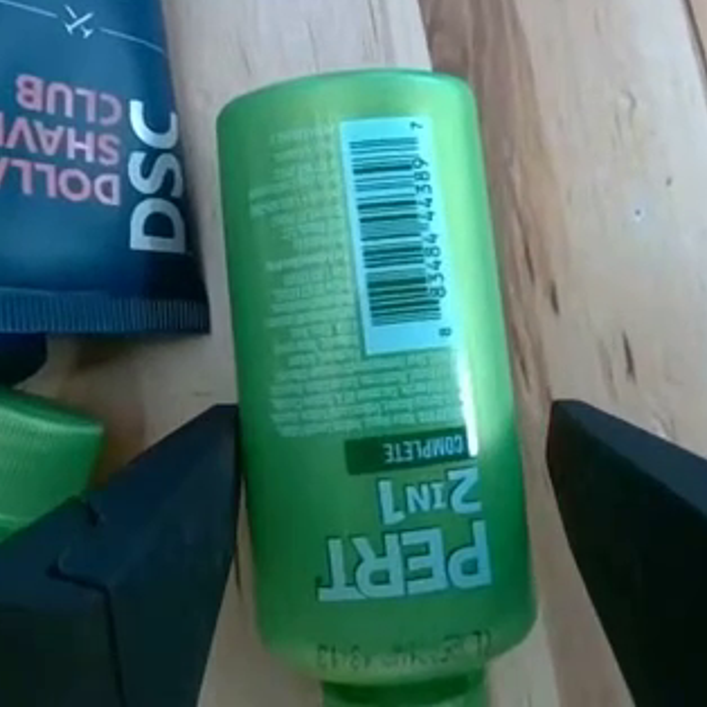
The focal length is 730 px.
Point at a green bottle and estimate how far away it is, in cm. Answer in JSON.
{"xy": [372, 347], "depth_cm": 9.1}
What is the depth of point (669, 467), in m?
0.081
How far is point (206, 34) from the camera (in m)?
0.126
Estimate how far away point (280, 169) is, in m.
0.096
